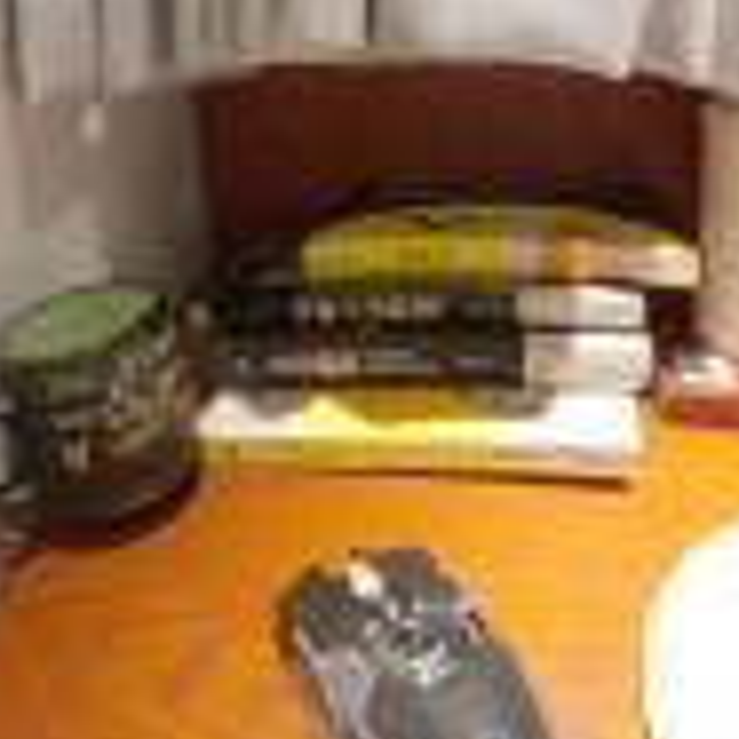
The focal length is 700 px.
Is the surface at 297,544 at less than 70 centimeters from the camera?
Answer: yes
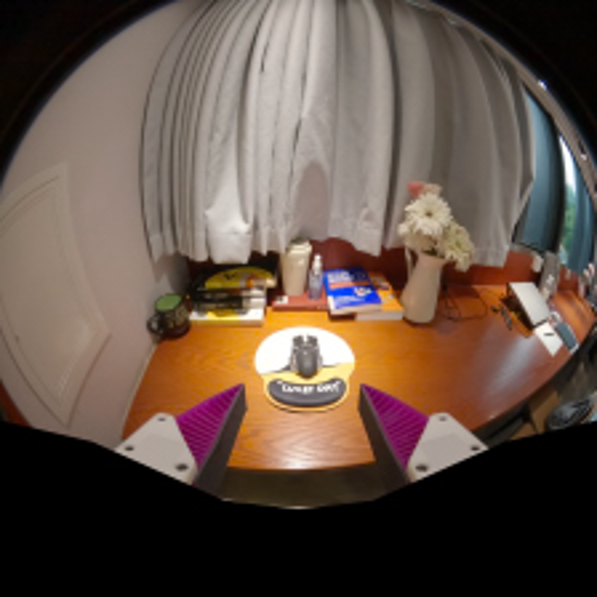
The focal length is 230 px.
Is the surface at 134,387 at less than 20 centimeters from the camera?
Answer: no
